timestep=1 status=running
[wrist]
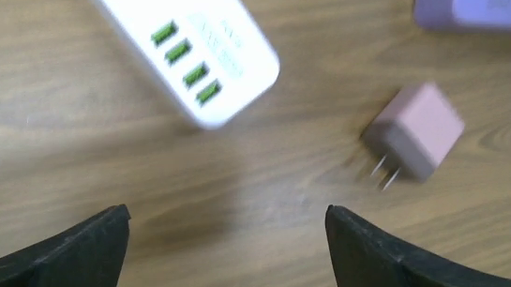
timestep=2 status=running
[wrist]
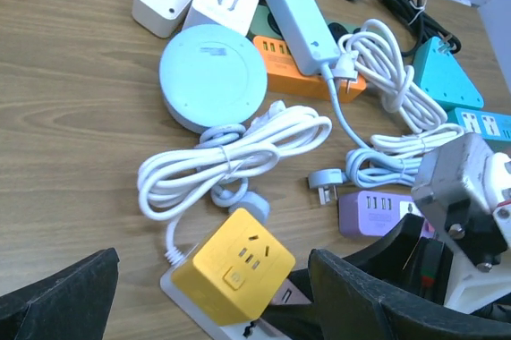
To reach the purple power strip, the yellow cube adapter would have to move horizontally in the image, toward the right.
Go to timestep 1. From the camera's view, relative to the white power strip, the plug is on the right.
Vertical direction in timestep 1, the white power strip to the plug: down.
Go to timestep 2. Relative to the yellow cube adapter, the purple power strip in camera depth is farther.
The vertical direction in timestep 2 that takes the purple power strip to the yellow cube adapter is down.
